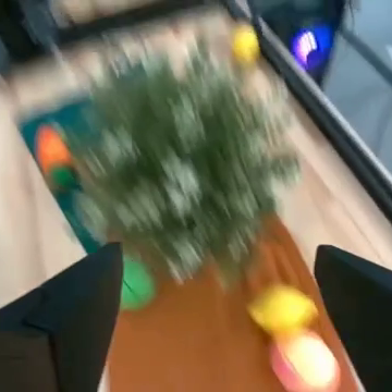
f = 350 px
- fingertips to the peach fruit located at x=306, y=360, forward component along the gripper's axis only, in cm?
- about 13.6 centimeters
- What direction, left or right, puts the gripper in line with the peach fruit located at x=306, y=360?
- right
